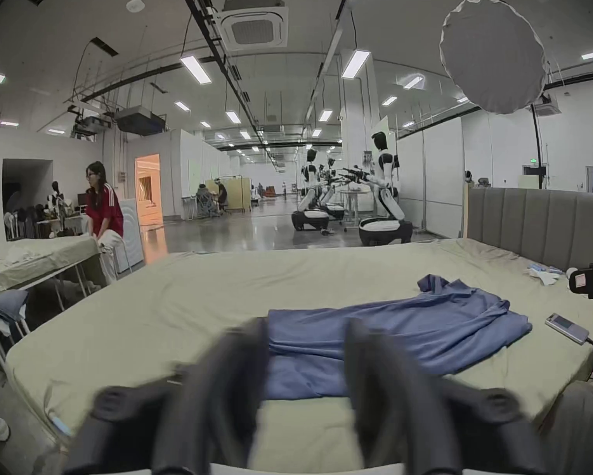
1. How far away does the surface at [223, 70] sit from the point where this was shot?
3.83 m
2. Of the two, the surface at [229, 169] and the surface at [367, 63], which is closest to the camera?
the surface at [367, 63]
3. What's the distance from my viewpoint to the surface at [376, 138]?
2.65 m
4. What depth does the camera see the surface at [167, 136] at?
6.15 m
